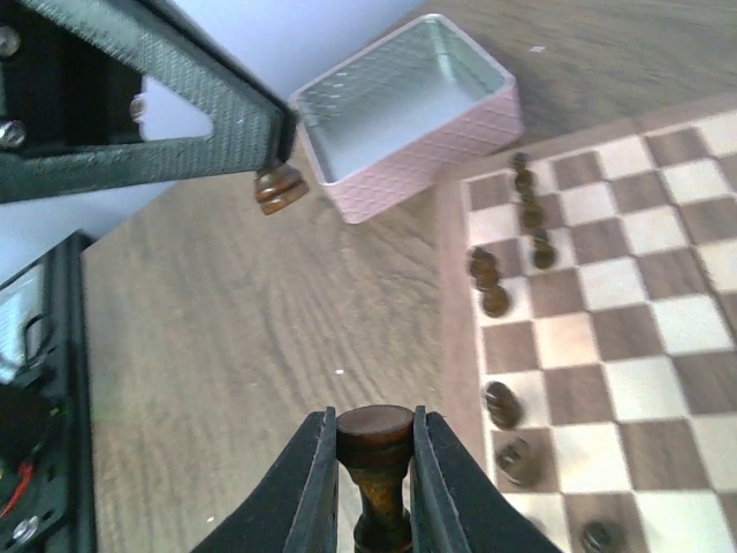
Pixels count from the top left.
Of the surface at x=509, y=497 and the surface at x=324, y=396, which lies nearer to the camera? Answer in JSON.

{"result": "surface at x=509, y=497"}

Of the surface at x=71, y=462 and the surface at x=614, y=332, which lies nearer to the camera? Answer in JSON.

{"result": "surface at x=614, y=332"}

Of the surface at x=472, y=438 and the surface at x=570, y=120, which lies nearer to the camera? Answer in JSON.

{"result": "surface at x=472, y=438"}

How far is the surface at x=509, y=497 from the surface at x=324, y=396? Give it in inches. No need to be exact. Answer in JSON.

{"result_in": 6}

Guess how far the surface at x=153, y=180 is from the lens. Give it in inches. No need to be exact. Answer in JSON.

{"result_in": 5}

